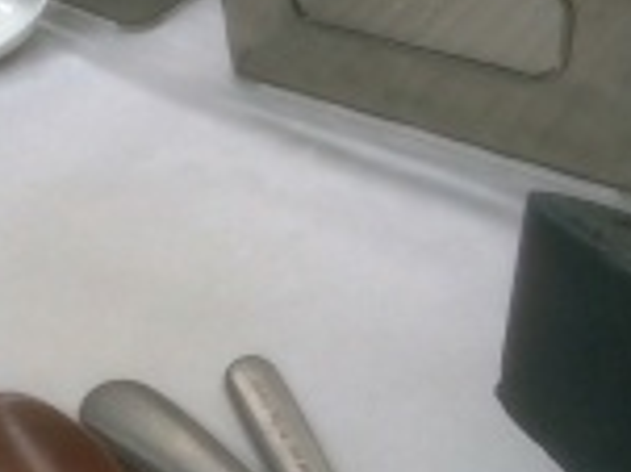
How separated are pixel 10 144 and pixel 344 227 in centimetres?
12.3

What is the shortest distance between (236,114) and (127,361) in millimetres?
107

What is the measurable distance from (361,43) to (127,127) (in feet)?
0.28

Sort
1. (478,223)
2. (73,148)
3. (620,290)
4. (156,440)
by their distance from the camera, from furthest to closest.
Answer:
(73,148), (478,223), (156,440), (620,290)

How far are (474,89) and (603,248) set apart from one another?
18.4 cm

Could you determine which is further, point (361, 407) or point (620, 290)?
point (361, 407)

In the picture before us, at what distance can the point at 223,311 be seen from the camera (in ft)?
0.81

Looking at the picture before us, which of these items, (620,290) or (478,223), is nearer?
(620,290)

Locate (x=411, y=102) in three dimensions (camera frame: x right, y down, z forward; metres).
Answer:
(0.028, -0.041, 0.287)

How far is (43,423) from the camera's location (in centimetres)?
19.7

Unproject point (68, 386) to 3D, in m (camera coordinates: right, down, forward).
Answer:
(-0.064, 0.039, 0.230)

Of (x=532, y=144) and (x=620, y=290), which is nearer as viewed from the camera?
(x=620, y=290)

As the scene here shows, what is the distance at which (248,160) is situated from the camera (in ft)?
0.96

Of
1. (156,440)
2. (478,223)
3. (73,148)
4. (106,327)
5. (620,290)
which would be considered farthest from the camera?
(73,148)

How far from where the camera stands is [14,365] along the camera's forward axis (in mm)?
234

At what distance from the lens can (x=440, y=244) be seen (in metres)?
0.26

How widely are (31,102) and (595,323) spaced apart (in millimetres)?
269

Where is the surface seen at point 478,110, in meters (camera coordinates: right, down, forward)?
(0.046, -0.037, 0.275)

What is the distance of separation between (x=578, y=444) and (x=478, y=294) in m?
0.15

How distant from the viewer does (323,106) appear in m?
0.31

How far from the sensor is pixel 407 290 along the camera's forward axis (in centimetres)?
24.9

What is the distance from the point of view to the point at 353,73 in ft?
0.96

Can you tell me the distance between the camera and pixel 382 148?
0.29 metres
